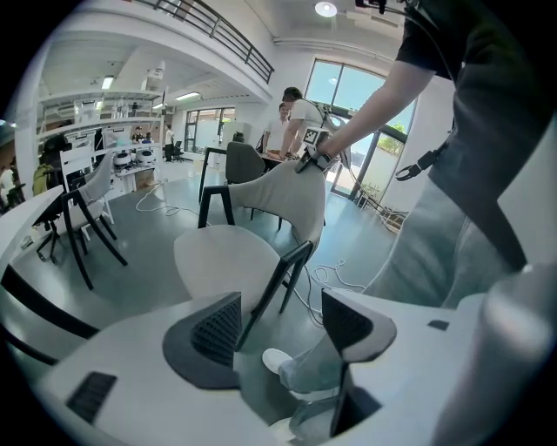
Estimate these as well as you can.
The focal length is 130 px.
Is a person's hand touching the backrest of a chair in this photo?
Yes, a person's hand is on the backrest of a chair.
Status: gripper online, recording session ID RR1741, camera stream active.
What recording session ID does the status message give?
The recording session ID is RR1741.
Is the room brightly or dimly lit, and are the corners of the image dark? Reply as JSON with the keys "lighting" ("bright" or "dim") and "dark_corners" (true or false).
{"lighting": "bright", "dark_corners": true}
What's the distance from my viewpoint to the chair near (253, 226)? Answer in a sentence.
The chair near (253, 226) sits 1.48 m from the camera.
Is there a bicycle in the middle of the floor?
No, there isn't.
